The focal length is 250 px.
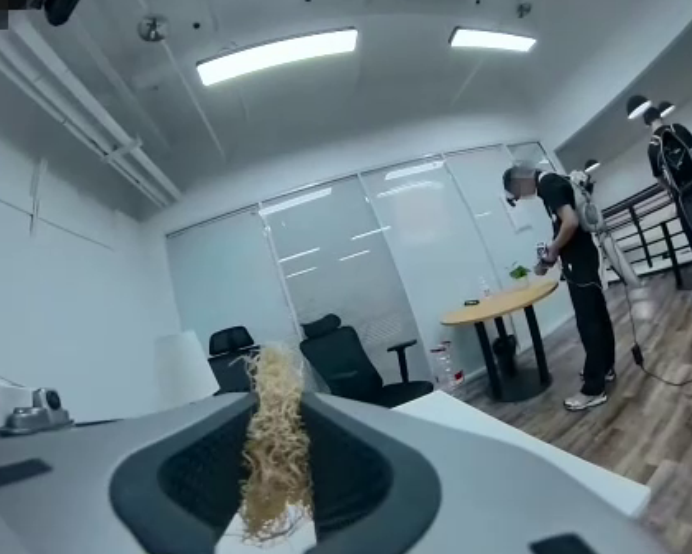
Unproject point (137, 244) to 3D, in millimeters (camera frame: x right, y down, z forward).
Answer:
(-2113, -337, 1978)

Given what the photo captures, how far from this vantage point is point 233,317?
2.150 meters

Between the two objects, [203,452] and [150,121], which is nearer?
[203,452]

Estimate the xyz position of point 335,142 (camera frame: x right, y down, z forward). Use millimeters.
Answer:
(-72, -1510, 2628)

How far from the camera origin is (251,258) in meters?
2.274

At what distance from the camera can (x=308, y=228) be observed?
2.403 m

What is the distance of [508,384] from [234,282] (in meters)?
2.617

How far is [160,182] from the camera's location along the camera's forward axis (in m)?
1.906

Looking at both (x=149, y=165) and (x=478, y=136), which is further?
(x=478, y=136)

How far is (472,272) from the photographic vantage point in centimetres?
255.4

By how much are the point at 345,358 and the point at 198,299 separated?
1501 mm

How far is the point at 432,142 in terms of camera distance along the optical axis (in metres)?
2.820

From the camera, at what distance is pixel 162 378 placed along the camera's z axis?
46.7 cm

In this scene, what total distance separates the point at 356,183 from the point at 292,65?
4.892ft

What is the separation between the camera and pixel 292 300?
7.392 ft

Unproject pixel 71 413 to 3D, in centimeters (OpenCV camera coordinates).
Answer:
(-148.4, 81.0, 76.4)

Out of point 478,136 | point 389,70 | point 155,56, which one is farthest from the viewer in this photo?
point 478,136

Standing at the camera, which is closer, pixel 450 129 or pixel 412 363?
pixel 412 363

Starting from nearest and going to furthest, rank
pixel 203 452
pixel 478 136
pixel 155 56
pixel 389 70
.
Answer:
1. pixel 203 452
2. pixel 155 56
3. pixel 389 70
4. pixel 478 136

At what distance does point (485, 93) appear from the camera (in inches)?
125.67

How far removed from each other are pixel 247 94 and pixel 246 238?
167.4cm

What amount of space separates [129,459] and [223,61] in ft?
6.752

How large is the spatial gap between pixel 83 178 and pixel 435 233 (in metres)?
3.384
